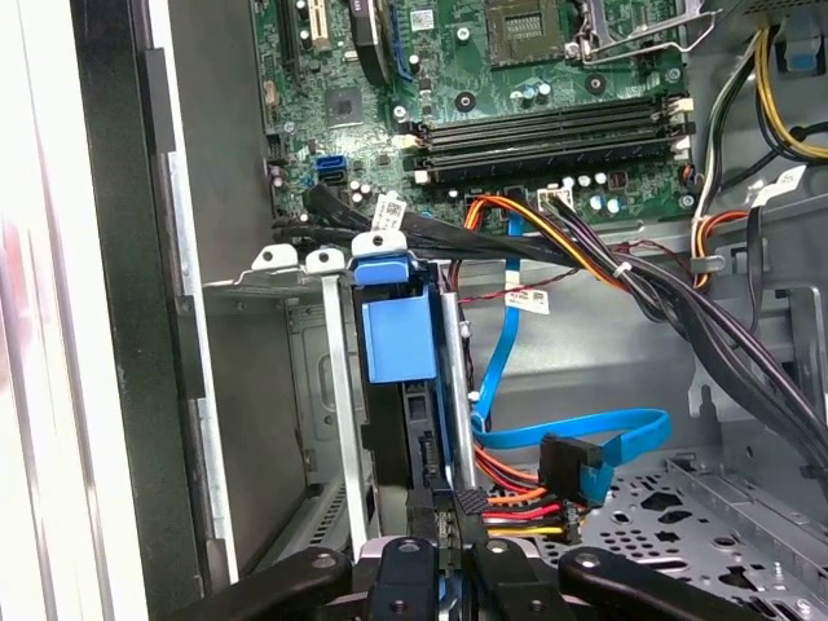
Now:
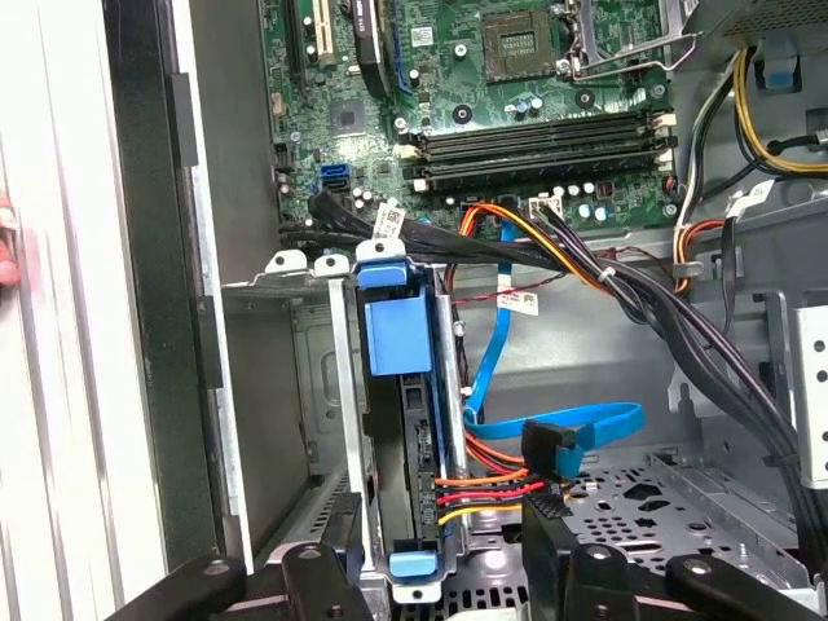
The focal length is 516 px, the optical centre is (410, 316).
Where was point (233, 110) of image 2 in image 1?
[220, 97]
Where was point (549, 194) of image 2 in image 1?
[558, 185]
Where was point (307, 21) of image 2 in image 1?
[300, 4]
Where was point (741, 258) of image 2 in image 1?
[768, 251]
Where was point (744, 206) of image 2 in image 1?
[770, 195]
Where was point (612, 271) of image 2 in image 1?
[628, 266]
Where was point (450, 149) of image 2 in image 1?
[453, 139]
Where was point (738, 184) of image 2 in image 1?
[758, 173]
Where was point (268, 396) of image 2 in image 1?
[261, 403]
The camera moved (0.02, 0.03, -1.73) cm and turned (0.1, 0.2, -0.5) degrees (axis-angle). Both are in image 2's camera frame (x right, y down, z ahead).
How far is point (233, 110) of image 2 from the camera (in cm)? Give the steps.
In image 1: (220, 97)
Lens distortion: small
Without the rotation = (220, 97) rotated by (-0.1, -0.2, 0.5) degrees = (220, 96)
Disparity in y = 96 - 110 = -14 px
Pixels from centre = 96 - 316 = -220 px
Depth = (focal length * move down - pixels from centre * move ahead) / disparity = (516 * 0.03 - (-220) * (-1.73)) / (-14) = (15.48 - 380.6) / (-14) = -365.12 / (-14) = 26.1 cm
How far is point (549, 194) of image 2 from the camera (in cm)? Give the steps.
In image 1: (558, 185)
Lens distortion: small
Without the rotation = (558, 185) rotated by (-0.1, -0.2, 0.5) degrees = (557, 187)
Disparity in x = 557 - 549 = 8 px, too small to triangulate
Depth by eye: about 29.3 cm
